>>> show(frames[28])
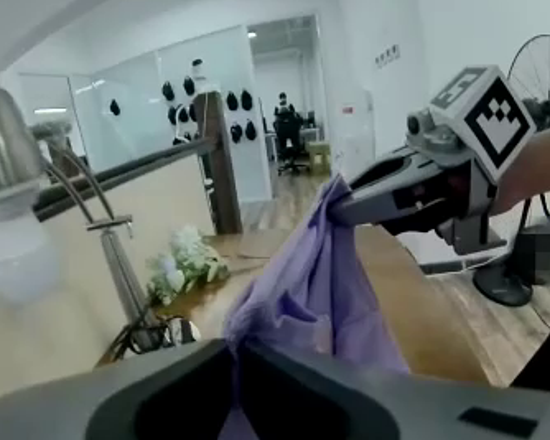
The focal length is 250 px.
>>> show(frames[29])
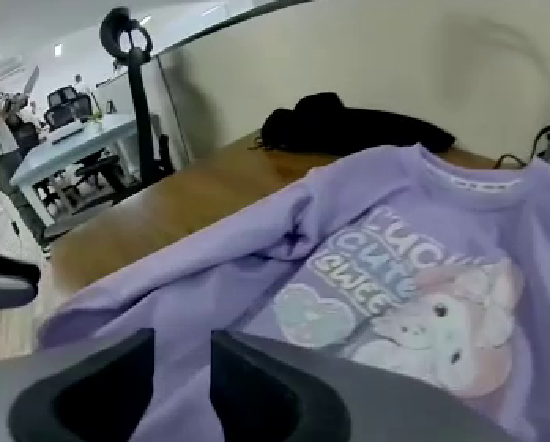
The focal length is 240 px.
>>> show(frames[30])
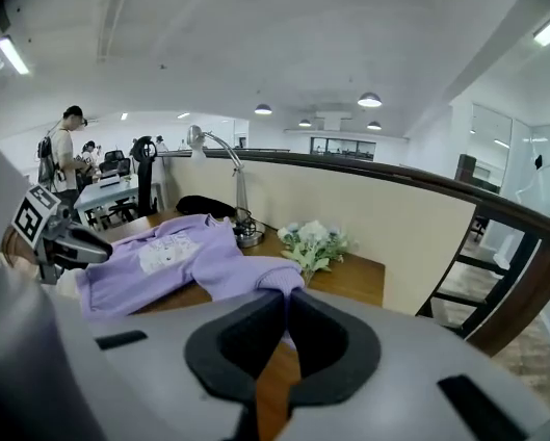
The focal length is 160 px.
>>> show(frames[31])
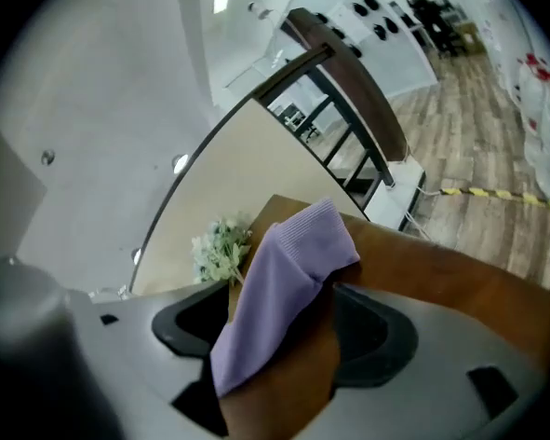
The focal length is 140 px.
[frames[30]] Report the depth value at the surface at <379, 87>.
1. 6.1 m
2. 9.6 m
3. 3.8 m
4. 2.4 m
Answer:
4
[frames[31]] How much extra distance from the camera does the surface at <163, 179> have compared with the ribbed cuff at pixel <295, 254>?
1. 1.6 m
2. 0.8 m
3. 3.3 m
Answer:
3
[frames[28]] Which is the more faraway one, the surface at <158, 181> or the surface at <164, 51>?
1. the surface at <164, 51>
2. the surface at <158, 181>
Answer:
1
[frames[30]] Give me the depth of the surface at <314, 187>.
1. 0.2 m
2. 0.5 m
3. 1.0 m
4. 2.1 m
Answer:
2
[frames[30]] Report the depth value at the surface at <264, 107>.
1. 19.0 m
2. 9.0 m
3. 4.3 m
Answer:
3
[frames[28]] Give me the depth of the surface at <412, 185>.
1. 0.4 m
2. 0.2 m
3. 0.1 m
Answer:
2
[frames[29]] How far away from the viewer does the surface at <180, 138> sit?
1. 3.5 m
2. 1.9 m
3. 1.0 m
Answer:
3
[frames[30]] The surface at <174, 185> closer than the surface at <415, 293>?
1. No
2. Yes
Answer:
1
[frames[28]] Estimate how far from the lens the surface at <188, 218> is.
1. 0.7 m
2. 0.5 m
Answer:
1
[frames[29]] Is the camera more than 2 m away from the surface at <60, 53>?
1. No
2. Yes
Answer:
2
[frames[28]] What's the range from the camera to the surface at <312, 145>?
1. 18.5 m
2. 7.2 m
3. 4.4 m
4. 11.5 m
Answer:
3
